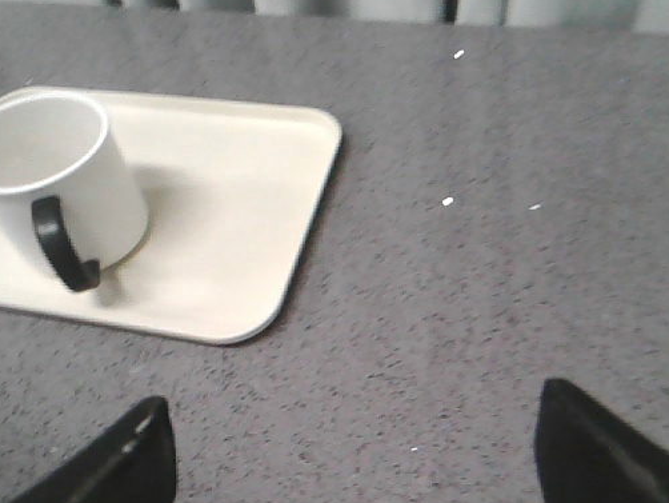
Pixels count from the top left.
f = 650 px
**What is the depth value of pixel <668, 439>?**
12.9 inches

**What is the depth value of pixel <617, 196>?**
17.3 inches

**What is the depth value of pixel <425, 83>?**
21.4 inches

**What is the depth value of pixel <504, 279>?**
15.9 inches

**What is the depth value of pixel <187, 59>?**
23.8 inches

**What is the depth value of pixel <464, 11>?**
23.7 inches

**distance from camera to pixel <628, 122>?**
19.2 inches

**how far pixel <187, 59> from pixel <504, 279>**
14.4 inches

